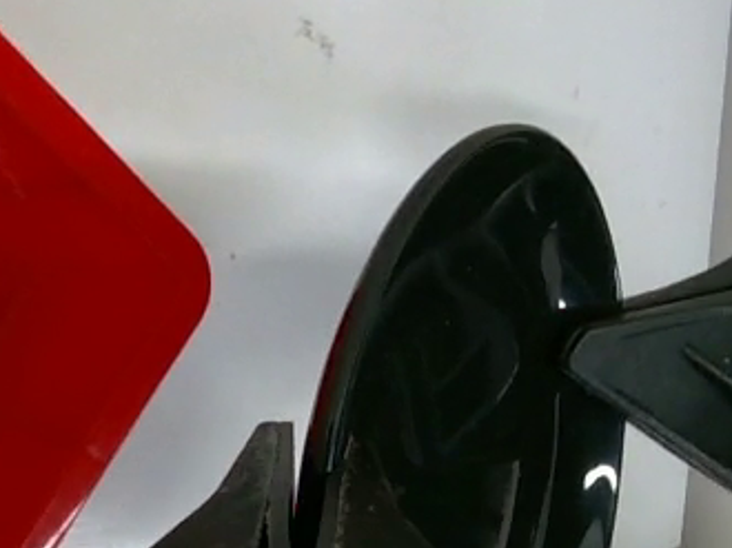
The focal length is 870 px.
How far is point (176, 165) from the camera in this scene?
37.0cm

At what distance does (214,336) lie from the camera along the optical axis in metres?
0.39

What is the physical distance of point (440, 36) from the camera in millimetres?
504

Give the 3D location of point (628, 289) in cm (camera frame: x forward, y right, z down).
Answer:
(72.3, 21.7, 1.4)

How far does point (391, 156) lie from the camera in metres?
0.48

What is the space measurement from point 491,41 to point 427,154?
3.73 inches

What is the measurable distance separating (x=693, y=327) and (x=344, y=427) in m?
0.14

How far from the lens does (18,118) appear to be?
237mm

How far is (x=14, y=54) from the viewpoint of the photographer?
0.23m

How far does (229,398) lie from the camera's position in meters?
0.40

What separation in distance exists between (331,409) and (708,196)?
79.0cm

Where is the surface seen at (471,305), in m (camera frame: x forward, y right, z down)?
(0.202, 0.024, 0.007)

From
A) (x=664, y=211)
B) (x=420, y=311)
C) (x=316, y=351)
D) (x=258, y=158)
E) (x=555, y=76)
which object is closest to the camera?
(x=420, y=311)

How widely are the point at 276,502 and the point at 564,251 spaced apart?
141mm

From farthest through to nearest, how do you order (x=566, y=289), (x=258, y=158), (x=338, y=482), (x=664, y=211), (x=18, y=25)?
(x=664, y=211), (x=258, y=158), (x=18, y=25), (x=566, y=289), (x=338, y=482)

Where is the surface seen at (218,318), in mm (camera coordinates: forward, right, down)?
(391, -66, 20)

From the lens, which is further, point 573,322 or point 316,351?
point 316,351

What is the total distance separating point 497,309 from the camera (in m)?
0.21

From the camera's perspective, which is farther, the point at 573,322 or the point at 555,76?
the point at 555,76

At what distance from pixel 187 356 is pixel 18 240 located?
0.10m

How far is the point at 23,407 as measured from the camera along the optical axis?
278 millimetres

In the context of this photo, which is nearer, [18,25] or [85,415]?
[85,415]

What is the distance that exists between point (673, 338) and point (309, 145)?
237 mm
